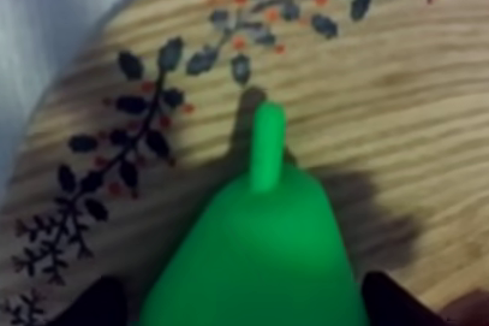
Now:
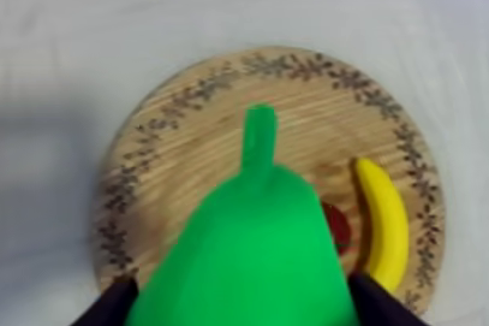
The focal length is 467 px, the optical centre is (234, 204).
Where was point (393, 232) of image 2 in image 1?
out of view
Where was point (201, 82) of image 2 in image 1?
out of view
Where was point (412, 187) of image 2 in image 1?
out of view
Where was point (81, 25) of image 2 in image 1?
out of view
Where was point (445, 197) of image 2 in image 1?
out of view
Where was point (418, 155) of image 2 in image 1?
out of view
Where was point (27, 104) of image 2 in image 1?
out of view
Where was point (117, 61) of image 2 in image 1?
out of view
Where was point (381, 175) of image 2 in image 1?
out of view
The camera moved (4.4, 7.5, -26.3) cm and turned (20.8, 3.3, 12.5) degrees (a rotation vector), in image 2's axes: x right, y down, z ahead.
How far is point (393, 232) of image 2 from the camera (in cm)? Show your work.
Same point in image 1: out of view, so can't triangulate
Depth by eye ≈ 39.6 cm
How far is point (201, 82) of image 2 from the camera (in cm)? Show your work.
Same point in image 1: out of view, so can't triangulate
Depth by eye ≈ 38.8 cm
